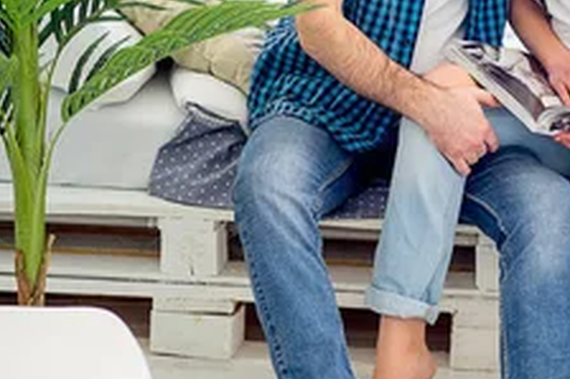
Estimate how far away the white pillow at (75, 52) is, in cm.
278.7
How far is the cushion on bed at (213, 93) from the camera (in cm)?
276.6
